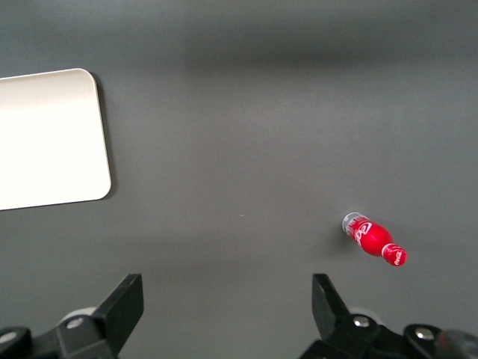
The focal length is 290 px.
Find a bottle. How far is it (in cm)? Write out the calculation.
Pixel: (370, 235)
Opposite edges: (364, 250), (385, 229)
Apparent size = √((385 - 364)² + (250 - 229)²) = 30 px
Real size ≈ 5.0 cm
Distance = focal length × real size / apparent size = 290 × 5.0 / 30 = 48.3 cm
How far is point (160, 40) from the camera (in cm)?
57.3
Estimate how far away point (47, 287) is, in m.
0.627
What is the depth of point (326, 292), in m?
0.116
